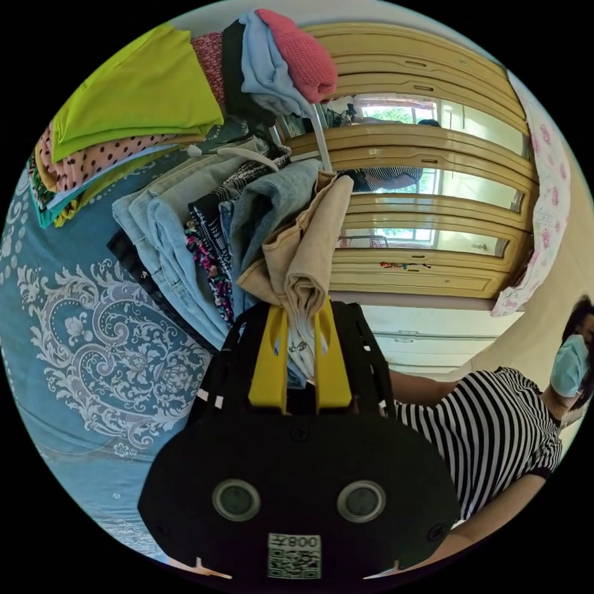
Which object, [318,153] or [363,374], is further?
[318,153]

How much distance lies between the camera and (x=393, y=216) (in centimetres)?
89.8

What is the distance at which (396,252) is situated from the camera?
1119 millimetres

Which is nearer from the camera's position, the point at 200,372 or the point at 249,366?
the point at 249,366

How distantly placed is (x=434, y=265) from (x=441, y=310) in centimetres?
54.7

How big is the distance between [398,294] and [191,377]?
65.50 inches

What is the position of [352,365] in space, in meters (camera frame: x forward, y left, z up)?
(0.074, -0.024, -0.029)

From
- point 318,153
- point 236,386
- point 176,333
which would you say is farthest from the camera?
point 318,153

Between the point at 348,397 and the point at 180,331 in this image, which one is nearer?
the point at 348,397

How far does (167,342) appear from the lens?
12.86 inches

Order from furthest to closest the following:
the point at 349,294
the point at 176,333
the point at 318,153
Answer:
the point at 349,294 → the point at 318,153 → the point at 176,333

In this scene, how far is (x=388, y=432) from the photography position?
4.4 centimetres

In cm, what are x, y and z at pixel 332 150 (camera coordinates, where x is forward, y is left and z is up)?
(68.9, -16.2, 78.3)

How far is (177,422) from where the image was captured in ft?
1.040

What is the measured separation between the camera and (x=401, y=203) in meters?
0.823

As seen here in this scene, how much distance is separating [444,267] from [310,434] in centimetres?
155.2

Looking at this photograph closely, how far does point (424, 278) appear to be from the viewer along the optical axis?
122.9 cm

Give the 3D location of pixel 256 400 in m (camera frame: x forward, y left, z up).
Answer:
(0.062, 0.018, -0.040)

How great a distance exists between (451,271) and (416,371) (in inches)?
103.28

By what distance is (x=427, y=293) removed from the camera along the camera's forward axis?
1361mm

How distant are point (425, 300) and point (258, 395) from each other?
178.5 centimetres

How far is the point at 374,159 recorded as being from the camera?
0.675 metres

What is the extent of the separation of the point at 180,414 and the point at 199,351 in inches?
7.34
